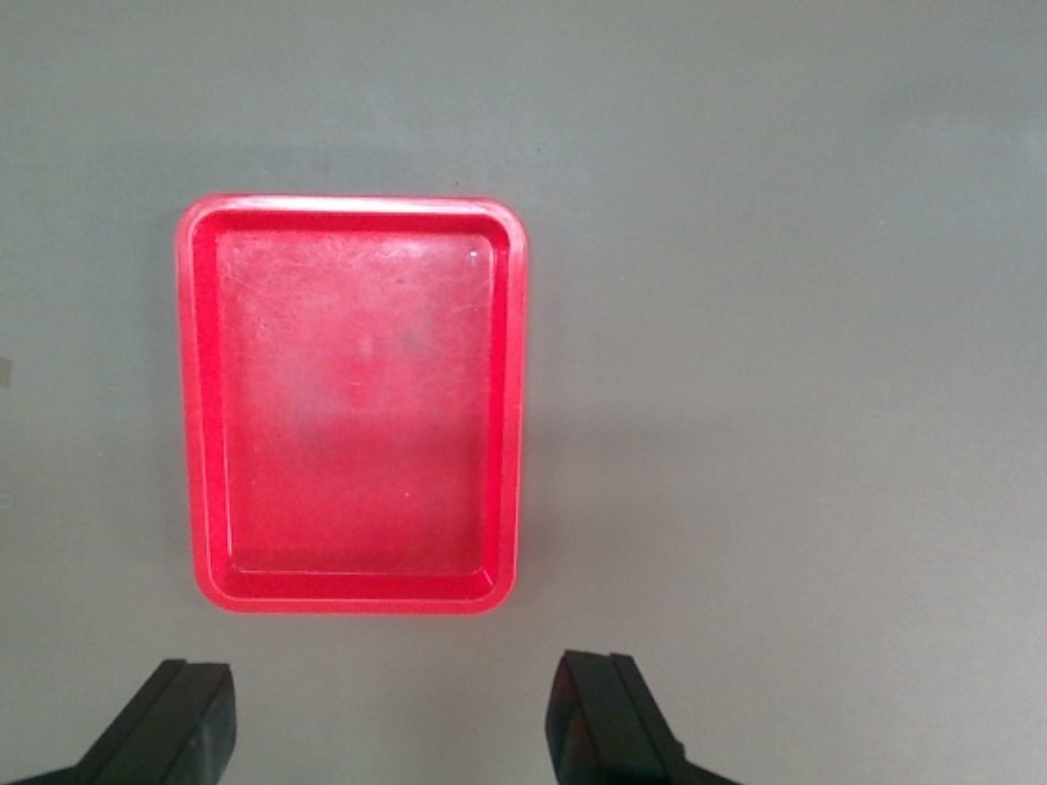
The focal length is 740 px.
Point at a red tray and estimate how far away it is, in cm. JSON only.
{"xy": [353, 327], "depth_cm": 58.9}
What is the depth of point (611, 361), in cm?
60.0
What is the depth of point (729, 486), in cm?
62.3
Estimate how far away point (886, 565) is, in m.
0.641
